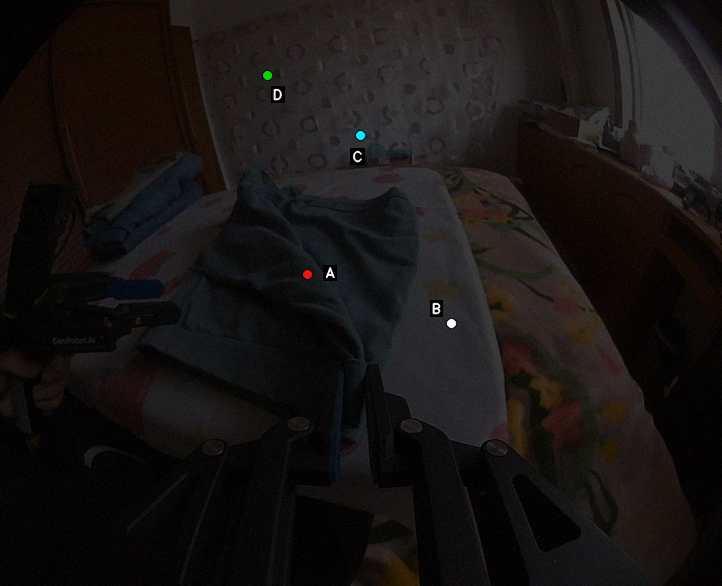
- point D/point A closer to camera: point A
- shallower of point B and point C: point B
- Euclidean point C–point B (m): 2.088
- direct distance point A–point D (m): 2.251
